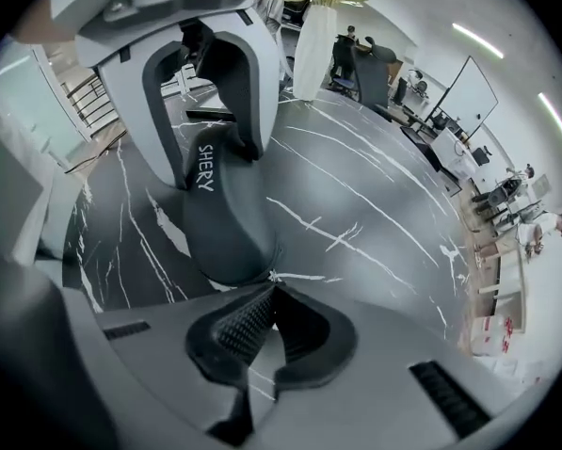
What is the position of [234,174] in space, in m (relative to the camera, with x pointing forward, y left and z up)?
(0.093, 0.033, 0.035)

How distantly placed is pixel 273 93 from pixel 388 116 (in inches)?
38.24

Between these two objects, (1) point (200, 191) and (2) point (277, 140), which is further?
(2) point (277, 140)

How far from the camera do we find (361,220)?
157 millimetres

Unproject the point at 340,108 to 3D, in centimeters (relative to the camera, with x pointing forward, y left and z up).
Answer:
(27.2, -15.0, 28.6)

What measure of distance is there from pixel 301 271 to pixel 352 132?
0.28 meters

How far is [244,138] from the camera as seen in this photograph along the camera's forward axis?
98 millimetres

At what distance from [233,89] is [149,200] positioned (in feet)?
0.51

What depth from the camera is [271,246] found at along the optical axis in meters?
0.09

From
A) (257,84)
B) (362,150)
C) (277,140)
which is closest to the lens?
(257,84)

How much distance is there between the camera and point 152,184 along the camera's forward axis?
0.14 m

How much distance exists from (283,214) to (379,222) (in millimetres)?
124

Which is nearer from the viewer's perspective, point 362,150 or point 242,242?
point 242,242

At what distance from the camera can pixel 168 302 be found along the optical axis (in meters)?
0.10

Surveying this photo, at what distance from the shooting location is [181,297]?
10.5cm

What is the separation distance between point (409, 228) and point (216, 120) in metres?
0.35

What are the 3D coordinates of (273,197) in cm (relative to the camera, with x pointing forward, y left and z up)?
(15.4, 0.8, 3.1)

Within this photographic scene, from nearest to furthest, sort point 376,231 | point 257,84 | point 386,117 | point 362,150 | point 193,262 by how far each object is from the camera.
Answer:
point 257,84 < point 193,262 < point 376,231 < point 362,150 < point 386,117

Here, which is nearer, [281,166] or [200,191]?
[200,191]

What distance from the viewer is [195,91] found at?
0.799ft

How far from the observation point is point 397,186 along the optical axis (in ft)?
0.63

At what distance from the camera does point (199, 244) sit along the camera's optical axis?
0.267ft

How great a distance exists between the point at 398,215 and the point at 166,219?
0.30 metres
